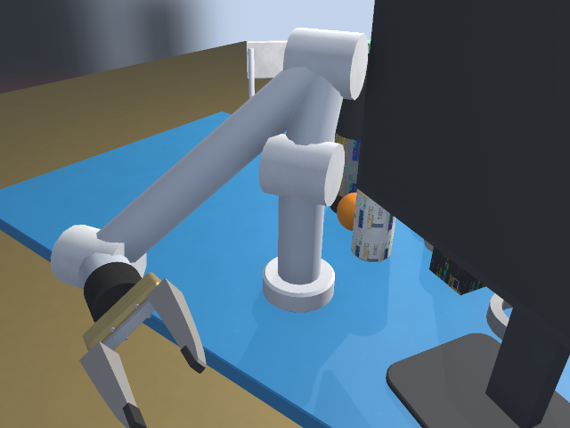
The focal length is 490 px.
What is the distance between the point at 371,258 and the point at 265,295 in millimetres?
193

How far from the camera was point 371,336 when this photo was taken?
64.8cm

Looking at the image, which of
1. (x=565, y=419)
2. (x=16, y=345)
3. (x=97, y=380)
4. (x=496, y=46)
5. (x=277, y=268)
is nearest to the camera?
(x=496, y=46)

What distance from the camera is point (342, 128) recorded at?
850 mm

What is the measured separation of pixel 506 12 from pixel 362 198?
1.201 feet

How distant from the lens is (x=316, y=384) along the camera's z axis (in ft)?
1.89

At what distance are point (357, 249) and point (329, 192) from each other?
21.2cm

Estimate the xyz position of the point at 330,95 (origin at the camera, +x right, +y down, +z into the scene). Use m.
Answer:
(0.057, -0.146, 0.601)

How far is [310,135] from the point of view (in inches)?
23.56

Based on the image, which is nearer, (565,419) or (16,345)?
(565,419)

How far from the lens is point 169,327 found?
0.47m

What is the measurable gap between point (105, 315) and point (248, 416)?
3.632 feet

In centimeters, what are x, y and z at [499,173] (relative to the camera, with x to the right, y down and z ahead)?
(20.4, -3.9, 46.3)

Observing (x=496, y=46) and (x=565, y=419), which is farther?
(x=565, y=419)

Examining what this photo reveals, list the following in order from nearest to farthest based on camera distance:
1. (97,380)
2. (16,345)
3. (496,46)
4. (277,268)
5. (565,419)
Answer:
(496,46) < (97,380) < (565,419) < (277,268) < (16,345)

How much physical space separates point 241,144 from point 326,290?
23.6 cm

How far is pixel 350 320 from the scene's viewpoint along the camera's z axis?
674 millimetres

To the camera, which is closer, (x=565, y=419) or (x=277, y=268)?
(x=565, y=419)

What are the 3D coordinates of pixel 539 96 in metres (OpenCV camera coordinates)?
(0.214, -0.098, 0.408)

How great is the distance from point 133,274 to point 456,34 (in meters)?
0.43

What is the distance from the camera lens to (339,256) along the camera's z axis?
0.81 meters

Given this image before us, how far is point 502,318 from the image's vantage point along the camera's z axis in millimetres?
647

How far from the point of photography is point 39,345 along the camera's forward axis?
1.75m
